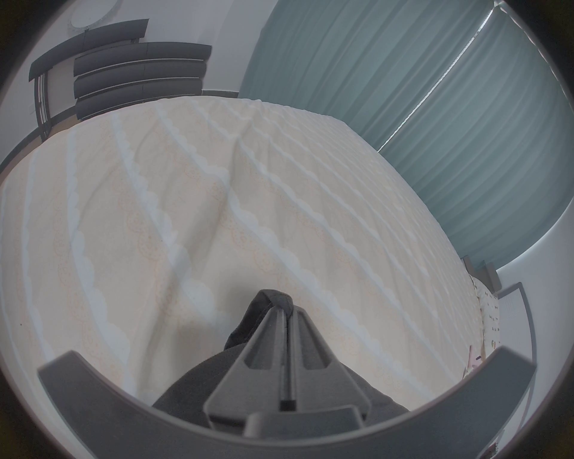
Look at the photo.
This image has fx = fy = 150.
Which of the surface at 381,348 or the surface at 332,175 is the shorter distance from the camera? Use a full sentence.
Measured from the camera, the closer of the surface at 381,348 and the surface at 332,175 is the surface at 381,348.
What distance is there between the surface at 332,175 and the surface at 384,269? Use a full sentence.
A string stretched from the surface at 332,175 to the surface at 384,269 would measure 190 millimeters.
The surface at 379,111 to the surface at 419,300, how far? Use a full sentence.
The direct distance between the surface at 379,111 and the surface at 419,300 works out to 1322 millimeters.
